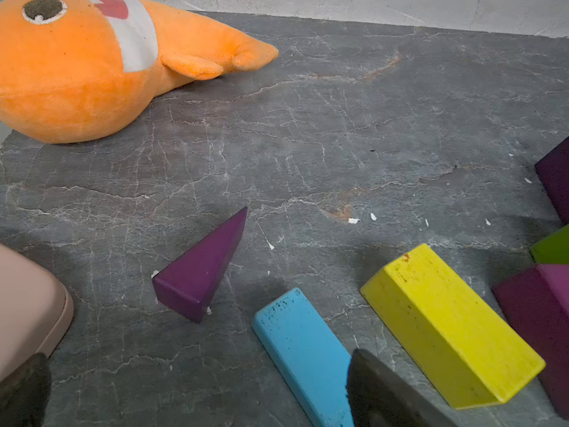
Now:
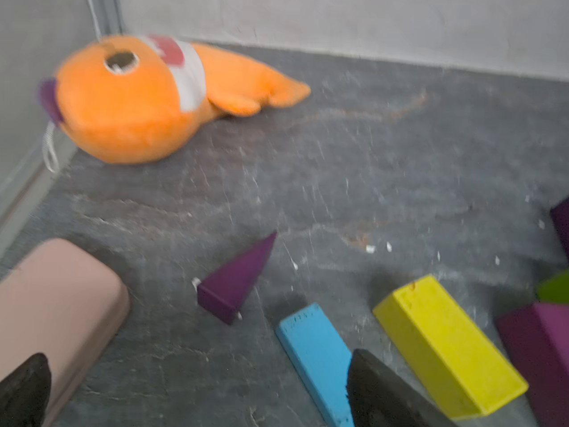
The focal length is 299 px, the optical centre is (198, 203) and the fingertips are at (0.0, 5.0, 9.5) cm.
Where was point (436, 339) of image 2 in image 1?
[438, 316]
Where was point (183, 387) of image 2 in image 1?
[142, 406]
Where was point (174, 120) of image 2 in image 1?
[117, 81]
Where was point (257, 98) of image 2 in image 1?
[219, 61]
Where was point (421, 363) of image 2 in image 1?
[421, 347]
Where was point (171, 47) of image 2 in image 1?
out of view
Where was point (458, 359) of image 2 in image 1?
[464, 339]
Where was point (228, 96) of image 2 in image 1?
[184, 57]
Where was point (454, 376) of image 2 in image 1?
[462, 359]
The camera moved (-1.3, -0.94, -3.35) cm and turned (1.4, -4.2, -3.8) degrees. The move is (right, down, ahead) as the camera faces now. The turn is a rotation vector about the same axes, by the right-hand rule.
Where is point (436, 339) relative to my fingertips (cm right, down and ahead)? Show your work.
Match in image 1: (438, 316)
Lens distortion: small
With the camera's turn undone = (438, 316) rotated by (-1.4, 4.2, 3.8) degrees = (470, 350)
Shift in x = 470 - 436 = 34 px
Pixels from centre = 470 - 198 = 272 px
Depth = (focal length * move right - pixels from centre * move ahead) / shift = (299 * (-1.3) - 272 * (-3.35)) / 34 = (-388.7 - (-911.2)) / 34 = 522.5 / 34 = 15.4 cm
Right of the camera ~ 12.3 cm
Down from the camera ~ 6.6 cm
Offset = (right, down, depth) - fingertips = (12.3, 6.6, 15.4) - (0.0, 5.0, 9.5) = (12.3, 1.6, 5.9) cm
Would the fingertips close on that exact spot? no
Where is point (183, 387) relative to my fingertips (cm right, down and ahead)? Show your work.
Match in image 1: (142, 406)
Lens distortion: small
With the camera's turn undone = (142, 406) rotated by (-1.4, 4.2, 3.8) degrees = (150, 411)
Shift in x = 150 - 183 = -33 px
Pixels from centre = 150 - 198 = -48 px
Depth = (focal length * move right - pixels from centre * move ahead) / shift = (299 * (-1.3) - (-48) * (-3.35)) / (-33) = (-388.7 - 160.8) / (-33) = -549.5 / (-33) = 16.7 cm
Right of the camera ~ -0.8 cm
Down from the camera ~ 9.6 cm
Offset = (right, down, depth) - fingertips = (-0.8, 9.6, 16.7) - (0.0, 5.0, 9.5) = (-0.8, 4.6, 7.2) cm
Would the fingertips close on that exact spot? no
